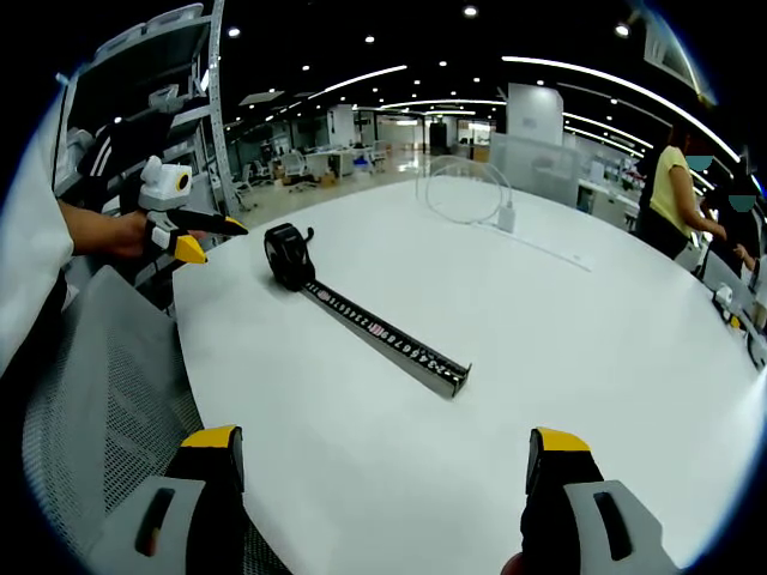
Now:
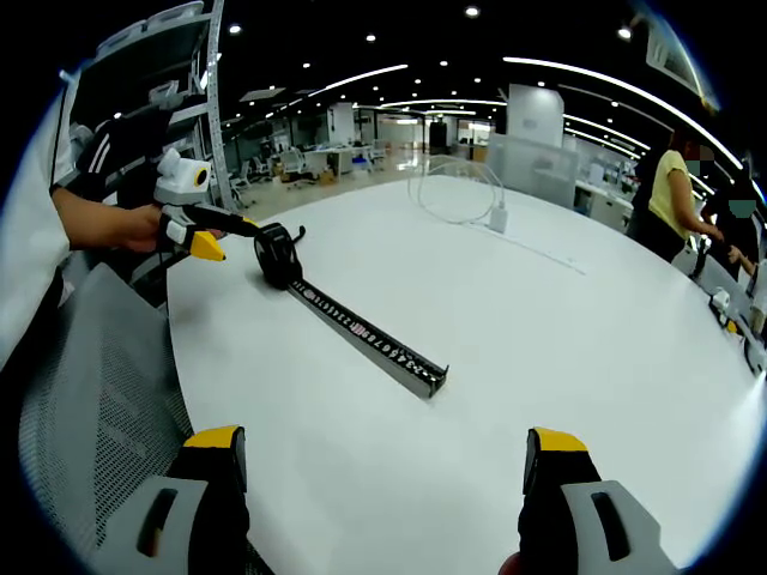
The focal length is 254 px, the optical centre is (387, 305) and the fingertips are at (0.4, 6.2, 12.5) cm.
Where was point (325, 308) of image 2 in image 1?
[341, 309]
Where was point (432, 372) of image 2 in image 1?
[455, 371]
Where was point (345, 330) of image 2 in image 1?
[363, 330]
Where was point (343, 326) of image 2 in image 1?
[361, 327]
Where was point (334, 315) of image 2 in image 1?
[351, 316]
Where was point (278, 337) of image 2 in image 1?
[293, 338]
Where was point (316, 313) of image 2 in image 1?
[332, 314]
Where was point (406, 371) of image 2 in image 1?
[429, 371]
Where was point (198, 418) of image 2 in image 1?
[210, 421]
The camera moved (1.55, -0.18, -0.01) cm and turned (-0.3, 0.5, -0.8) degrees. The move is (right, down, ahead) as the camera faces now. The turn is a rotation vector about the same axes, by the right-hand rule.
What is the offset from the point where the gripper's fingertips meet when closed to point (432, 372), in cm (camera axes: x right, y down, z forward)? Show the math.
Same point in image 1: (455, 371)
Lens distortion: small
With the camera's turn undone = (455, 371) rotated by (0.3, -0.5, 0.8) degrees = (452, 370)
Shift in x = 452 − 432 = 20 px
Pixels from centre = 452 − 387 = 65 px
Depth = (focal length × move right − pixels from centre × move ahead) ÷ shift = (254 × 1.55 − 65 × (-0.01)) ÷ 20 = (393.7 − (-0.65)) ÷ 20 = 394.35 ÷ 20 = 19.7 cm
Right of the camera ≈ 3.7 cm
Down from the camera ≈ 5.4 cm
Offset = (right, down, depth) − fingertips = (3.7, 5.4, 19.7) − (0.4, 6.2, 12.5) = (3.3, -0.8, 7.2) cm
Between the fingers? no
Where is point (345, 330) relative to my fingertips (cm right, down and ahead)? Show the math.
Same point in image 1: (363, 330)
Lens distortion: small
With the camera's turn undone = (363, 330) rotated by (0.3, -0.5, 0.8) degrees = (360, 328)
Shift in x = 360 − 345 = 15 px
Pixels from centre = 360 − 387 = -27 px
Depth = (focal length × move right − pixels from centre × move ahead) ÷ shift = (254 × 1.55 − (-27) × (-0.01)) ÷ 15 = (393.7 − 0.27) ÷ 15 = 393.43 ÷ 15 = 26.2 cm
Right of the camera = (x − centre x) × depth ÷ focal length = (345 − 387) × 26.2 ÷ 254 = -4.3 cm
Down from the camera = (y − centre y) × depth ÷ focal length = (330 − 305) × 26.2 ÷ 254 = 2.6 cm
Offset = (right, down, depth) − fingertips = (-4.3, 2.6, 26.2) − (0.4, 6.2, 12.5) = (-4.7, -3.6, 13.7) cm
Between the fingers? no
